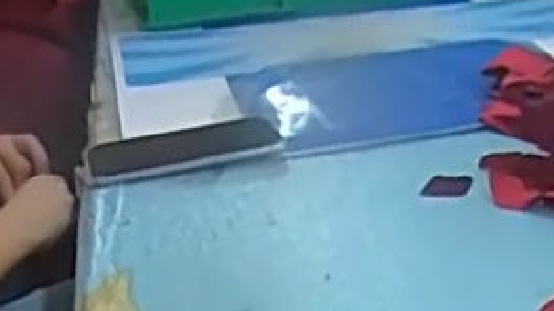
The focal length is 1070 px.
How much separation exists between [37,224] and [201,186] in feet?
0.510

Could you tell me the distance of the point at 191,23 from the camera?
3.987 feet

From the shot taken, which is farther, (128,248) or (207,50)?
(207,50)

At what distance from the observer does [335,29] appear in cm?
119.1

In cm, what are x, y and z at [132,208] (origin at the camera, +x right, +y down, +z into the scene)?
(-10.9, 4.0, 82.0)

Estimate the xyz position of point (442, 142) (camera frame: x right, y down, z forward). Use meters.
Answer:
(0.138, -0.011, 0.884)

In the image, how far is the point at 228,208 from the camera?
2.625ft

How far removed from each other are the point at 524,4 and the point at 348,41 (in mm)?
228

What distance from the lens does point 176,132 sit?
0.940 meters

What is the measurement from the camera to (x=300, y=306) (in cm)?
67.7

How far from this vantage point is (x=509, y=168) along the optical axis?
32.31 inches

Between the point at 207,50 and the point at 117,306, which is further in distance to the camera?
the point at 207,50

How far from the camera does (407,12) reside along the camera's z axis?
48.12 inches

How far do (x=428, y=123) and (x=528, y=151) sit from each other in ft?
0.408

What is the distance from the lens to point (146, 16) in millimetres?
1225

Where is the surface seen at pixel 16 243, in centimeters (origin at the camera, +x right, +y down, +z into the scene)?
(-21.1, 7.1, 88.9)

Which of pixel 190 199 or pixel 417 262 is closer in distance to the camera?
pixel 417 262

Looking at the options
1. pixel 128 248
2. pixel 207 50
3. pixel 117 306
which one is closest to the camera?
pixel 117 306

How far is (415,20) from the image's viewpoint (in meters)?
1.203

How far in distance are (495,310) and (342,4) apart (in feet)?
2.227

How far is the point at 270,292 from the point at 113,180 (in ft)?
0.724

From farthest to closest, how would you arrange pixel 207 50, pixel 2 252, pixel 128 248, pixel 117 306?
pixel 207 50
pixel 2 252
pixel 128 248
pixel 117 306

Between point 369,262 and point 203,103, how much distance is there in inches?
12.48
